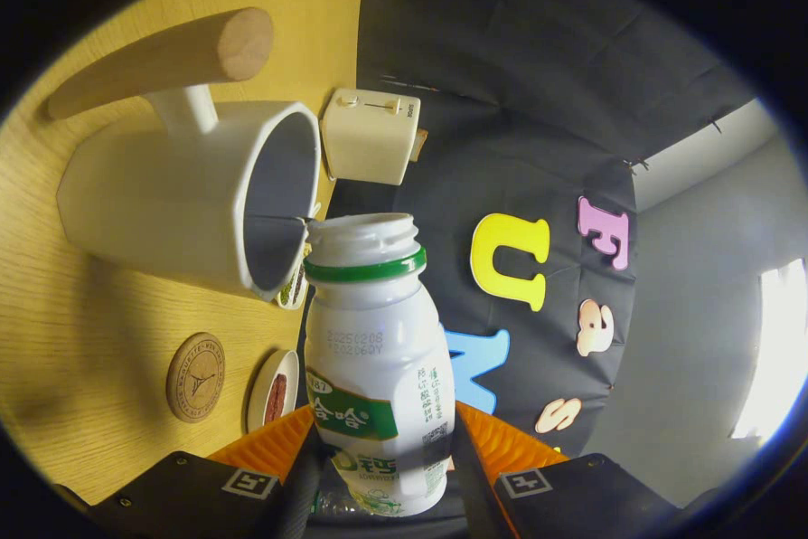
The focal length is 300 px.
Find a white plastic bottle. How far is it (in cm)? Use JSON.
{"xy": [379, 373], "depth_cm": 8.6}
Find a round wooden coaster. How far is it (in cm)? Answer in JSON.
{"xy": [198, 361], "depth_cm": 23.3}
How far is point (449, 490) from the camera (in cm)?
85.6
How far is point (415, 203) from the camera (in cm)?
98.0
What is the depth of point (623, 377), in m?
1.06
